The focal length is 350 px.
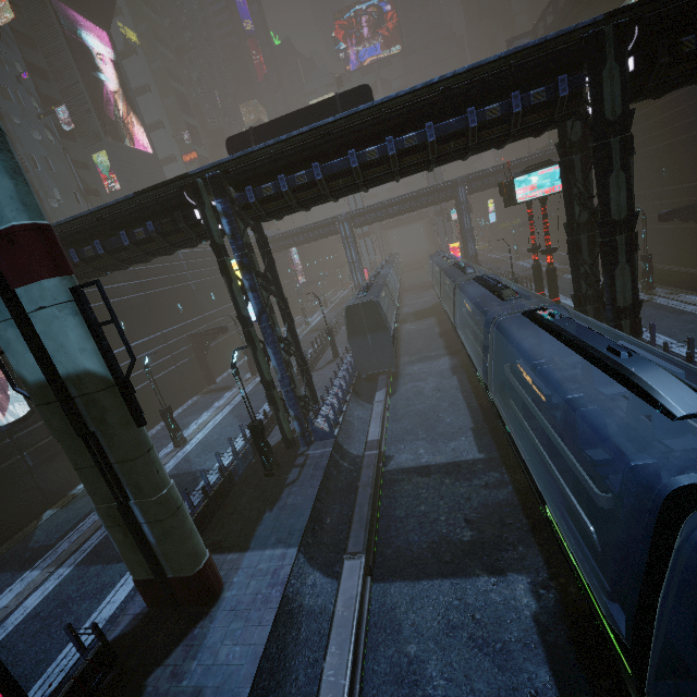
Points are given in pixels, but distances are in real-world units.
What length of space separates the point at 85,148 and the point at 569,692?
188ft

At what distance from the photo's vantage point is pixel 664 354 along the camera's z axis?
14.0 metres

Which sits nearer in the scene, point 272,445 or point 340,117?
point 340,117

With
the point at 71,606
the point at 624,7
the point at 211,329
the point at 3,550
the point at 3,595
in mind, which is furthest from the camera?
the point at 211,329

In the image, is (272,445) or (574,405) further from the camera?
(272,445)

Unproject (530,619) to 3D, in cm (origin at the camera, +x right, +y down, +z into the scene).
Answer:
(426, 632, 814)

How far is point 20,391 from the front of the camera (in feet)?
28.1

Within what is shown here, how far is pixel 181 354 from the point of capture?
28766mm

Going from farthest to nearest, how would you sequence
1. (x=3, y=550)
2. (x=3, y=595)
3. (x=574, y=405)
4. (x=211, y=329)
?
(x=211, y=329)
(x=3, y=550)
(x=3, y=595)
(x=574, y=405)

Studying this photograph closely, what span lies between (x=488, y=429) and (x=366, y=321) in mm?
9634

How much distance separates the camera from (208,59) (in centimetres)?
7875

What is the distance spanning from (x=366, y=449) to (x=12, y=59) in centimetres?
4943

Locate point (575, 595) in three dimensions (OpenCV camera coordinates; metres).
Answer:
(5.45, 5.92, 8.37)

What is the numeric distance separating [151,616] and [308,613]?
14.6ft

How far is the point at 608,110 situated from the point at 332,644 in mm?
16598

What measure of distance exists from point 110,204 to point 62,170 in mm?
33209

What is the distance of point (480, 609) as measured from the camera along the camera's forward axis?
340 inches

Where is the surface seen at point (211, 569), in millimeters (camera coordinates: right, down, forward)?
(-3781, 6101, 9641)

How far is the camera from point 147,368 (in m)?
19.2

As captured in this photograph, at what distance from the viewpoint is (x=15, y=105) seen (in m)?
32.8

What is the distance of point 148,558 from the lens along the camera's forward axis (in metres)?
9.04

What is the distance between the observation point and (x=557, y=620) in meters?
7.98

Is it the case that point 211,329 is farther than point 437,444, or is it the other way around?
point 211,329
